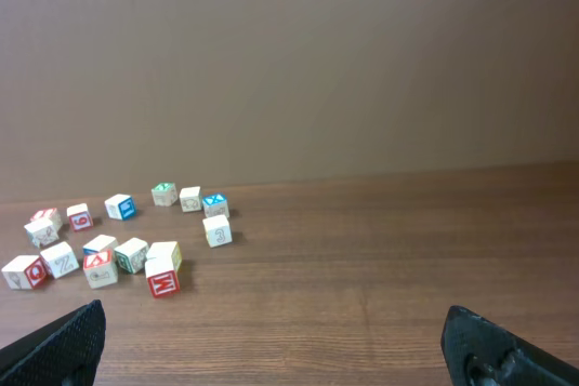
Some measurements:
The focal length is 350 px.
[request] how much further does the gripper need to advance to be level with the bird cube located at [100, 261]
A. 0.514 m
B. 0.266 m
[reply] B
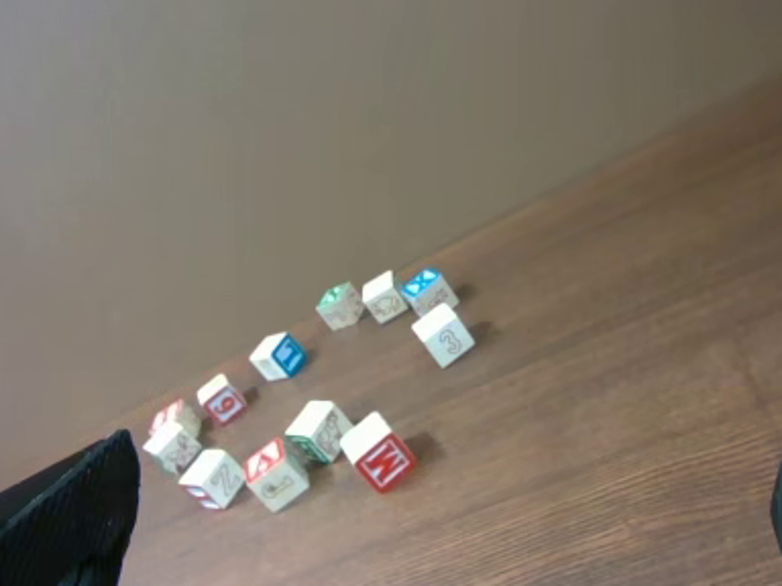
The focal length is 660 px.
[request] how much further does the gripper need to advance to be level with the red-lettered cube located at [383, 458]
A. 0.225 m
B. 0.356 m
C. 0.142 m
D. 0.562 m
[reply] A
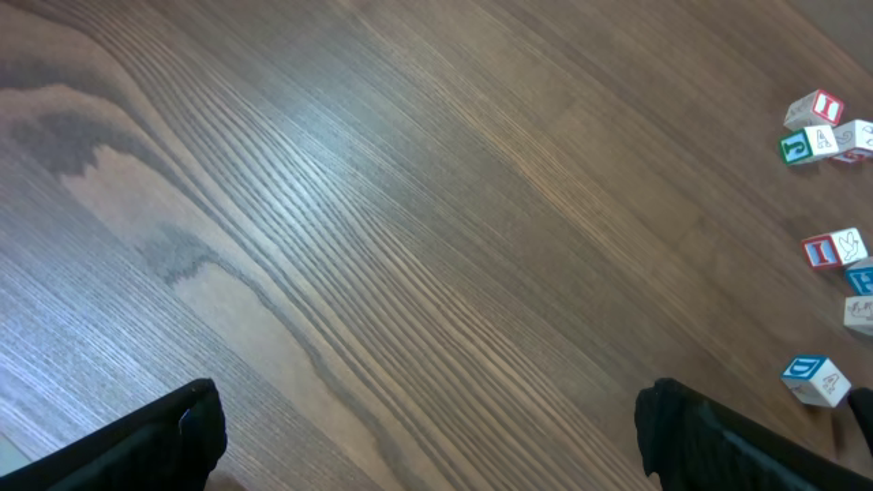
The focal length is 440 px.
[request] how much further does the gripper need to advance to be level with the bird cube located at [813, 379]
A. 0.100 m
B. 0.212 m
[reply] B
